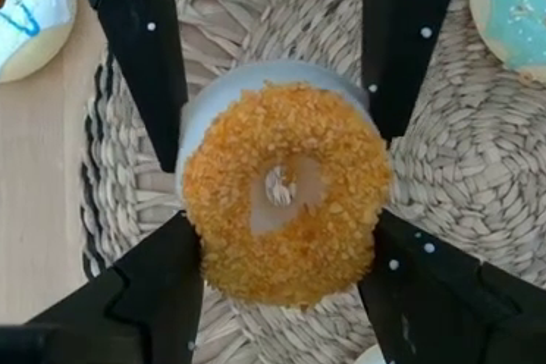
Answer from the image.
[request] narrower than 15 millimetres, the orange-crumbed donut at (281, 267)?
[reply] No
[request] Range to the orange-crumbed donut at (281, 267), in millimetres?
[reply] 88 millimetres
